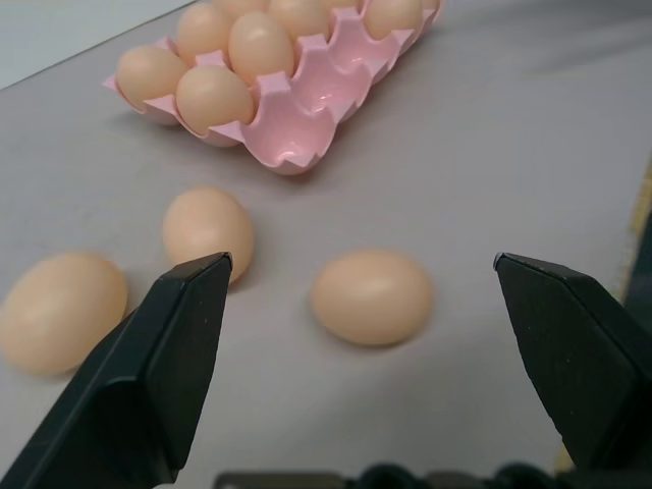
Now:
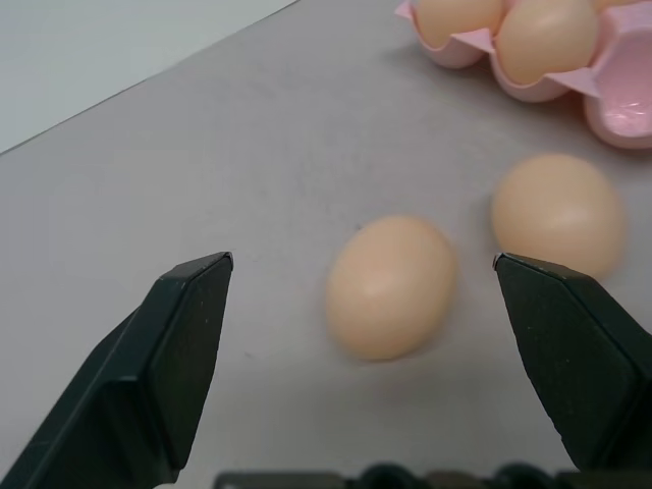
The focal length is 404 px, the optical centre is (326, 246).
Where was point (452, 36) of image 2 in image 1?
[145, 102]
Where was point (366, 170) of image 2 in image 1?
[84, 219]
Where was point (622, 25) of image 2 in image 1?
[264, 89]
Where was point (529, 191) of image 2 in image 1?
[173, 218]
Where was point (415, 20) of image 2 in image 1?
[119, 91]
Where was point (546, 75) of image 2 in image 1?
[209, 128]
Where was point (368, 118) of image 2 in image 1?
[92, 174]
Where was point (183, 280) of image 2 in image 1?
on the gripper
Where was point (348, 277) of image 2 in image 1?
[13, 310]
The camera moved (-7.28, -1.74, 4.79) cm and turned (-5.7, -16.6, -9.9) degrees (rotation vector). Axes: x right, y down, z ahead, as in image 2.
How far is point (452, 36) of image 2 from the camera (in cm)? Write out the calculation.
Match in image 1: (145, 102)
Lens distortion: small
With the camera's turn undone = (145, 102) rotated by (5.7, 16.6, 9.9) degrees = (297, 49)
Shift in x = 297 - 452 = -155 px
Pixels from centre = 297 - 326 = -29 px
Depth = (focal length · move right - pixels from centre · move ahead) / shift = (404 · (-7.28) - (-29) · 4.79) / (-155) = (-2941.12 - (-138.91)) / (-155) = -2802.21 / (-155) = 18.1 cm
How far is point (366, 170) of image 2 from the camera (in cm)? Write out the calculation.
Match in image 1: (84, 219)
Lens distortion: small
With the camera's turn undone = (84, 219) rotated by (5.7, 16.6, 9.9) degrees = (230, 156)
Shift in x = 230 - 366 = -136 px
Pixels from centre = 230 - 326 = -96 px
Depth = (focal length · move right - pixels from centre · move ahead) / shift = (404 · (-7.28) - (-96) · 4.79) / (-136) = (-2941.12 - (-459.84)) / (-136) = -2481.28 / (-136) = 18.2 cm
